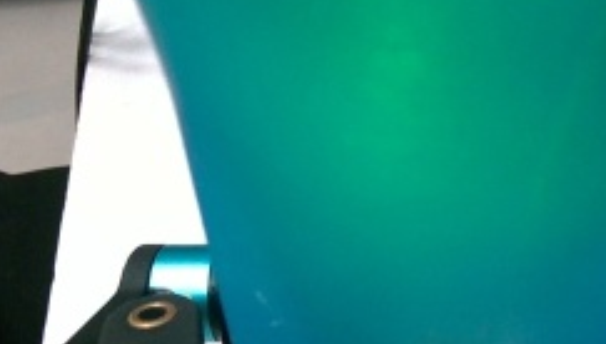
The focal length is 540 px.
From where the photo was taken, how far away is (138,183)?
0.247 meters

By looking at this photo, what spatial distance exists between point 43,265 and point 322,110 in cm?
28.8

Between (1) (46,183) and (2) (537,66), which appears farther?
(1) (46,183)

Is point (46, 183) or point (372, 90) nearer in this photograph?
point (372, 90)

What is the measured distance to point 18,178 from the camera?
34.7 centimetres

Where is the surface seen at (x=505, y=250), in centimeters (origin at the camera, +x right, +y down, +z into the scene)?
(1.8, 0.7, 4.6)

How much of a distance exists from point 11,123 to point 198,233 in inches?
49.12

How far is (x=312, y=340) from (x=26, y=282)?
26.5 centimetres

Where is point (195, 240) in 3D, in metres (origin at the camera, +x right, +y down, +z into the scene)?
(-0.042, 0.027, 0.220)

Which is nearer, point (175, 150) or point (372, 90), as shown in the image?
point (372, 90)

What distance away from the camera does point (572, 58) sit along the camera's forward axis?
0.118 feet

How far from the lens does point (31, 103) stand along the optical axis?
1.353 meters

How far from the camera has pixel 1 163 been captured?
120.2 cm

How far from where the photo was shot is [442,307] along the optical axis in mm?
51

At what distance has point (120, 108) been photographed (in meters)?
0.286

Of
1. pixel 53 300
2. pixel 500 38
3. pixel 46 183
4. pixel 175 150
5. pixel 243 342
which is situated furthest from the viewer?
pixel 46 183

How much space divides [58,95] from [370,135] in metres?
1.460

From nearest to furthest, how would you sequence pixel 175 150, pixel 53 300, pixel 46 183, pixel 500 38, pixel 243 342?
pixel 500 38, pixel 243 342, pixel 53 300, pixel 175 150, pixel 46 183

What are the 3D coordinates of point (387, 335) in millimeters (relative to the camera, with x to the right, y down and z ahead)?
(9, 17, 54)

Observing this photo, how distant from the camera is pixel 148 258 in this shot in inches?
3.65

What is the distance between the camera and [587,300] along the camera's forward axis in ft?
0.160

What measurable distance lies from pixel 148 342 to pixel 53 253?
0.256 meters
